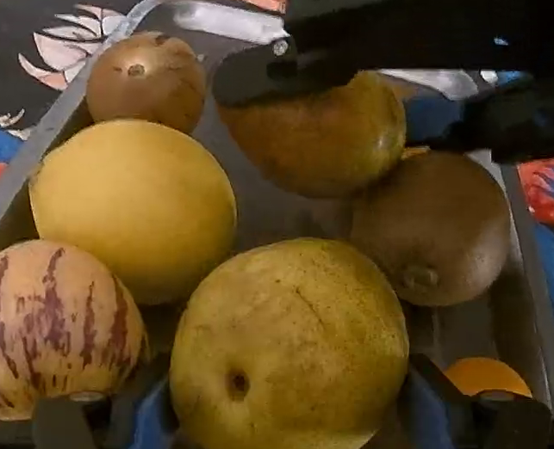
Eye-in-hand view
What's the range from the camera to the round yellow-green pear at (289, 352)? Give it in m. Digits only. 0.118
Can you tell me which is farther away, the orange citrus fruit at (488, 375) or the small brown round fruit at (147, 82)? small brown round fruit
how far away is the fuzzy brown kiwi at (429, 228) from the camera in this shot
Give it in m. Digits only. 0.209
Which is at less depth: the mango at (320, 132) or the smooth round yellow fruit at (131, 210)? smooth round yellow fruit
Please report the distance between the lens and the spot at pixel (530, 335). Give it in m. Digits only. 0.217
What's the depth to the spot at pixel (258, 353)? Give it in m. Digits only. 0.119
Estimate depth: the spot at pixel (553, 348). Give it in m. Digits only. 0.211
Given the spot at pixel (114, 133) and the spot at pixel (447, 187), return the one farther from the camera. spot at pixel (447, 187)
